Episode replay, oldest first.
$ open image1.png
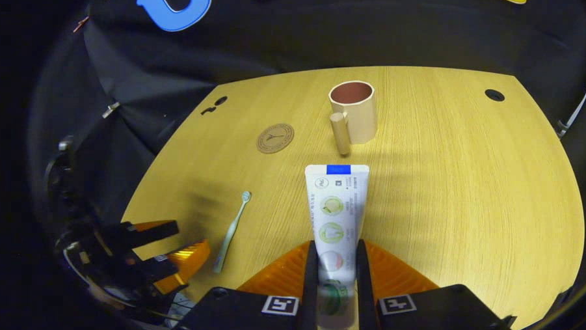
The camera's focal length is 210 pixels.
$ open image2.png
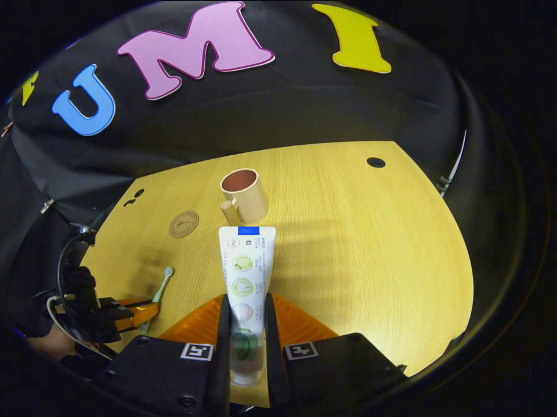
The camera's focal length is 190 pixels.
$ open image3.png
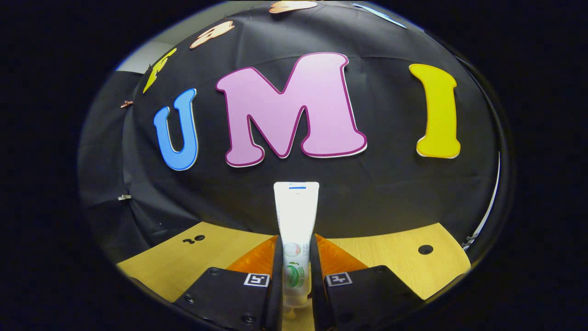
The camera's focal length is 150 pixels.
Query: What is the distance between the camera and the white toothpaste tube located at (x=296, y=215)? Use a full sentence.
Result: The range from the camera to the white toothpaste tube located at (x=296, y=215) is 12.6 cm.
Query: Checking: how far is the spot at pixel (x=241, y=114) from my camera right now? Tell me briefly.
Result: The spot at pixel (x=241, y=114) sits 33.2 cm from the camera.
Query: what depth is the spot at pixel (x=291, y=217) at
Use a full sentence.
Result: The distance between the lens and the spot at pixel (x=291, y=217) is 12.6 cm.
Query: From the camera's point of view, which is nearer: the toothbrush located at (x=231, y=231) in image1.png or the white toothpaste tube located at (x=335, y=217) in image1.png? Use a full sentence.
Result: Between the white toothpaste tube located at (x=335, y=217) in image1.png and the toothbrush located at (x=231, y=231) in image1.png, the nearer to the camera turns out to be the white toothpaste tube.
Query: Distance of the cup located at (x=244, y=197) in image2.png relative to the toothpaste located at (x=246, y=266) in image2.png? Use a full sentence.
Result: The real-world distance between the toothpaste located at (x=246, y=266) in image2.png and the cup located at (x=244, y=197) in image2.png is approximately 23.8 cm.
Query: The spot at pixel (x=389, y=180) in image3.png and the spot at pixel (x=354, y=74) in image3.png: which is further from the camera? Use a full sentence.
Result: Depth comparison of the spot at pixel (x=389, y=180) in image3.png and the spot at pixel (x=354, y=74) in image3.png: the farther is the spot at pixel (x=389, y=180) in image3.png.
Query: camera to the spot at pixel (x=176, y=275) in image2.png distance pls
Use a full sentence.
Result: As far as I can tell, the spot at pixel (x=176, y=275) in image2.png is 31.9 cm from the camera.
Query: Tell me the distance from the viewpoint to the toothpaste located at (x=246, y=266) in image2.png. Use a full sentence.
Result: The distance from the camera to the toothpaste located at (x=246, y=266) in image2.png is 12.1 cm.
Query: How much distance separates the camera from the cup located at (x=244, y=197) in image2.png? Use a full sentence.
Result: Measured from the camera, the cup located at (x=244, y=197) in image2.png is 34.4 cm away.
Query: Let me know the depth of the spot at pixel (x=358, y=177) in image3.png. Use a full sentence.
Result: The estimated depth of the spot at pixel (x=358, y=177) in image3.png from the camera is 34.3 cm.
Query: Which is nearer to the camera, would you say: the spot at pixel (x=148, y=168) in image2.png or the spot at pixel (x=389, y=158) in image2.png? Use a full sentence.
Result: When the spot at pixel (x=148, y=168) in image2.png and the spot at pixel (x=389, y=158) in image2.png are compared by distance to the camera, the closer is the spot at pixel (x=389, y=158) in image2.png.
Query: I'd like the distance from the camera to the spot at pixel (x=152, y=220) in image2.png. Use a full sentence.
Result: Relative to the camera, the spot at pixel (x=152, y=220) in image2.png sits at a depth of 46.5 cm.
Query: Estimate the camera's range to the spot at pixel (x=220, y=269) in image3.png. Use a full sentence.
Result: The estimated depth of the spot at pixel (x=220, y=269) in image3.png from the camera is 6.2 cm.
